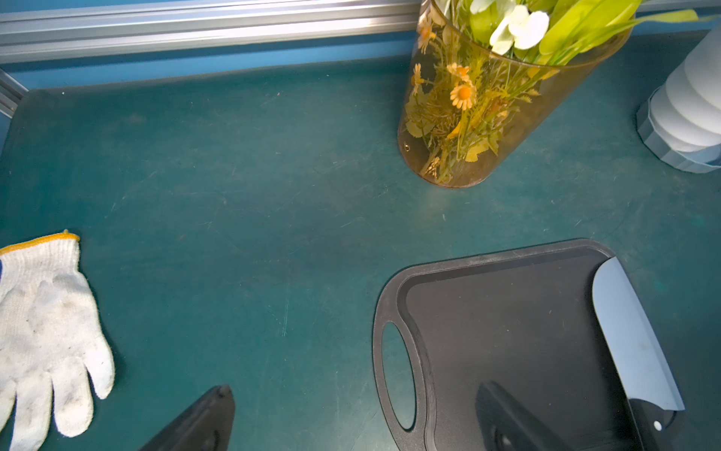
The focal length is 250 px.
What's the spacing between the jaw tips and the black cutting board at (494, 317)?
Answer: Roughly 240 millimeters
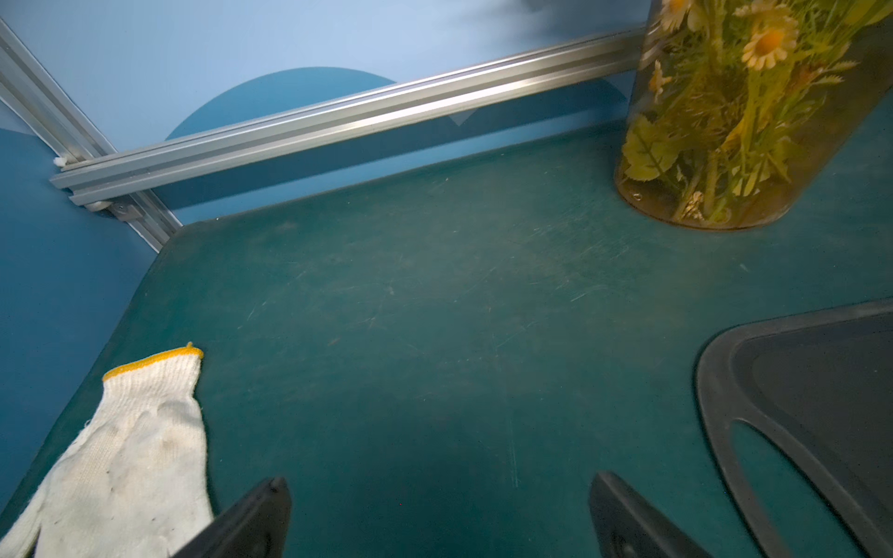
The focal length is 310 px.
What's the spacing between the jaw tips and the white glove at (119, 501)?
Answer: Roughly 222 millimeters
